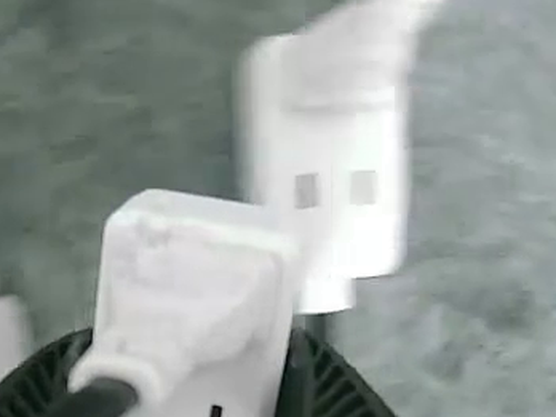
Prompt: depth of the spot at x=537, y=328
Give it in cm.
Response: 18.6

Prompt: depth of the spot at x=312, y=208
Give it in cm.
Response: 15.2

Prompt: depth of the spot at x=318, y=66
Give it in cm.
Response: 14.9

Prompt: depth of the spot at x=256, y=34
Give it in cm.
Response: 16.2

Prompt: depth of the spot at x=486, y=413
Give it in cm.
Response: 18.5

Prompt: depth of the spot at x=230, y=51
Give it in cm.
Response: 16.1

